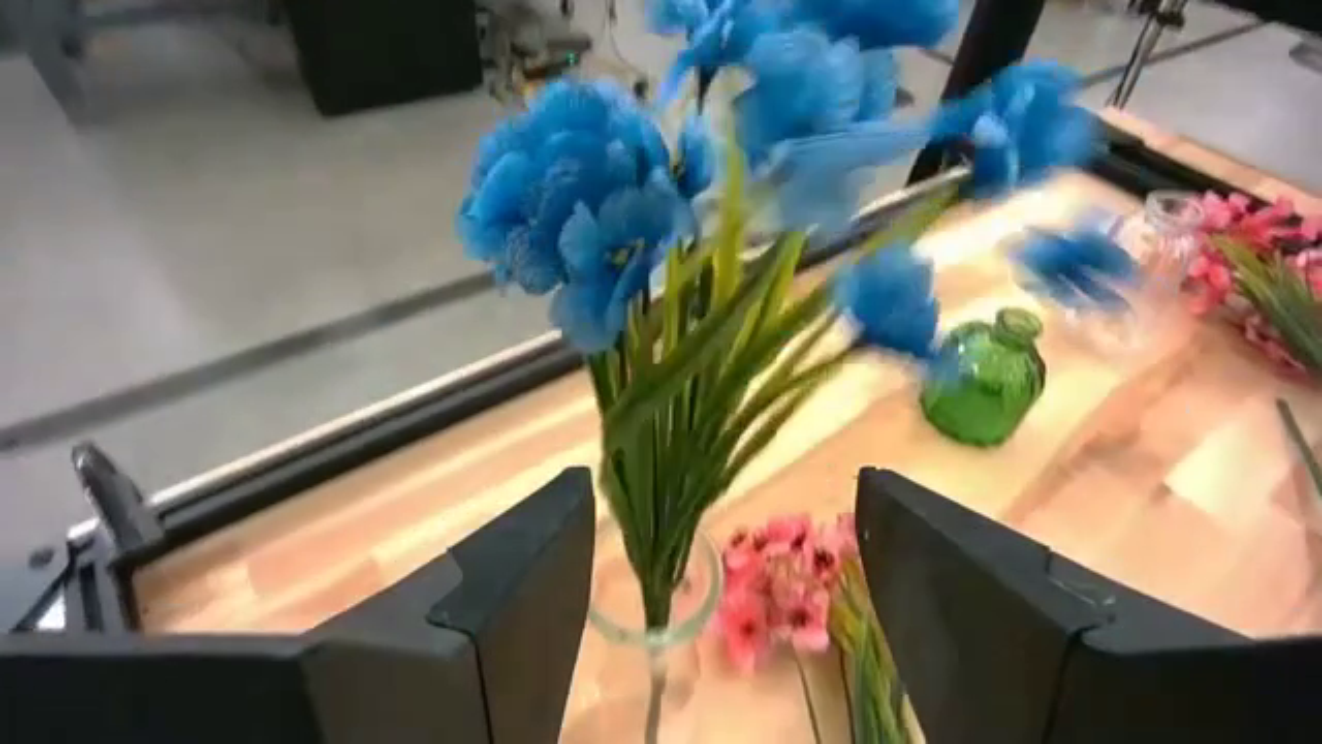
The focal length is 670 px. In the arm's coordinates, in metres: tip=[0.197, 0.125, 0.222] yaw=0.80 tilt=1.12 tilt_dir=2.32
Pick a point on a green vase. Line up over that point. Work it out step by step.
Green vase: at (984, 385)
Where the gripper would land: below the picture
Error right in the picture ≈ 0.197 m
Error up in the picture ≈ 0.212 m
Picture right, in the arm's axes = (cos(yaw), sin(yaw)) = (cos(0.80), sin(0.80)) = (0.697, 0.717)
Picture up, in the arm's axes = (-sin(yaw), cos(yaw)) = (-0.717, 0.697)
Move = error right · picture right + error up · picture up = 0.197 · (0.697, 0.717) + 0.212 · (-0.717, 0.697) = (-0.015, 0.289) m
Target = tip + move = (0.197, 0.125) + (-0.015, 0.289) = (0.182, 0.414) m
Length of the move = √((-0.015)² + 0.289²) = 0.289 m
Lined up to begin with (within 0.02 m)? 0.289 ≥ 0.02, so no
